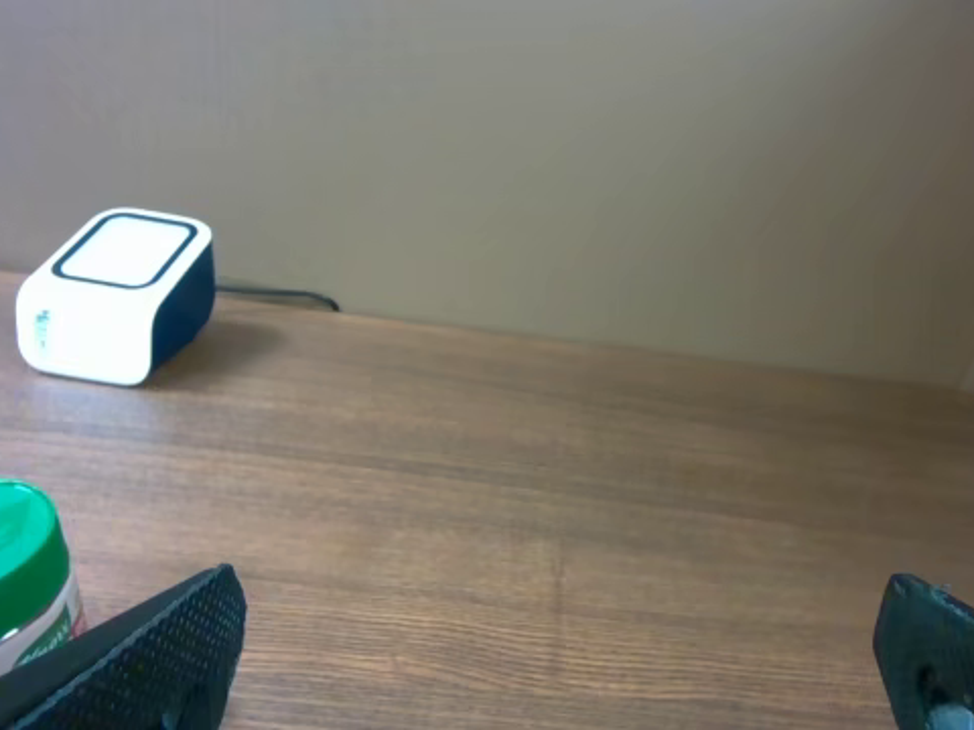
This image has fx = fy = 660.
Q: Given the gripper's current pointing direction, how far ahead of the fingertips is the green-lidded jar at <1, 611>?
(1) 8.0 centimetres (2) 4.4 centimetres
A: (1)
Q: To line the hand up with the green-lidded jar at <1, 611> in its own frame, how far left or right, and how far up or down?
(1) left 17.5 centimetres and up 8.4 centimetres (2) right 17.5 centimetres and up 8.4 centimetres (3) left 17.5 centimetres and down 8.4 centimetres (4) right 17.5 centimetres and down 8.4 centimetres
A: (3)
